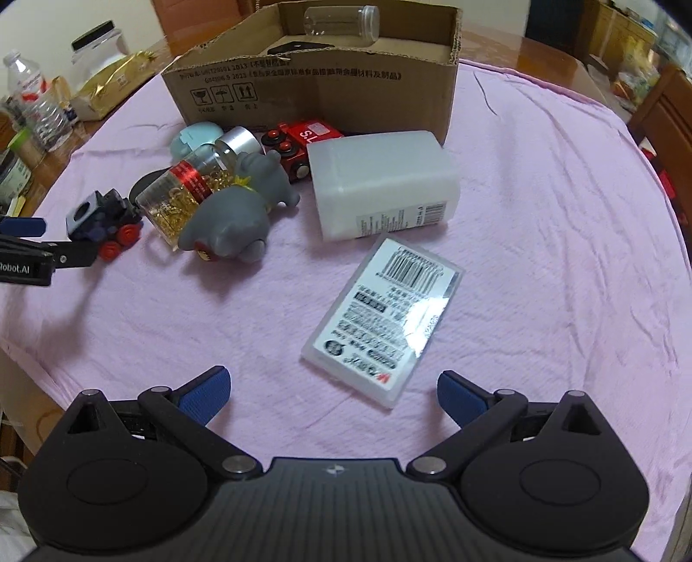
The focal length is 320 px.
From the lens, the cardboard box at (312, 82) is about 20 centimeters away.
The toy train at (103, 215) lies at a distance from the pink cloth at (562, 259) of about 32 centimeters.
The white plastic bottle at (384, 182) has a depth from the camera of 17 centimeters.
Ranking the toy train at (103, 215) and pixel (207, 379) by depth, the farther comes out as the toy train at (103, 215).
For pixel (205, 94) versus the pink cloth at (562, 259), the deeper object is pixel (205, 94).
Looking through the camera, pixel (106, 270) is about 21 centimeters away.
